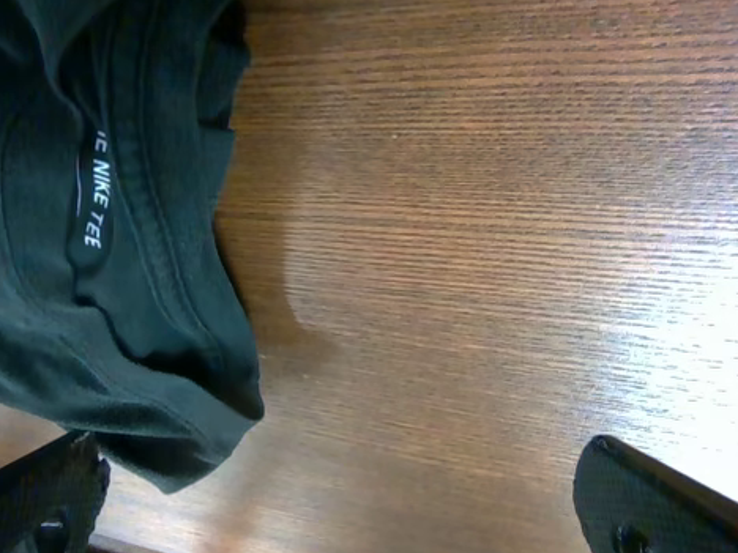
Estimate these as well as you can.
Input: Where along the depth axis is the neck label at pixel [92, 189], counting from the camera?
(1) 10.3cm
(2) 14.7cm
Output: (2) 14.7cm
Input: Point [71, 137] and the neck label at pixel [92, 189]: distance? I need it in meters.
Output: 0.016m
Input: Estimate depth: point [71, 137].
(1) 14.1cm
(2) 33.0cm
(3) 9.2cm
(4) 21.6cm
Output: (1) 14.1cm
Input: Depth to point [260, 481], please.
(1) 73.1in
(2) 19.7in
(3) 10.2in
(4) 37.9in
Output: (3) 10.2in
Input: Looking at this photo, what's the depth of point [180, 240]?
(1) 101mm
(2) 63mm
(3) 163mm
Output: (3) 163mm
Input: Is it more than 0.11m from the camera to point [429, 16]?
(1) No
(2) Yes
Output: (2) Yes
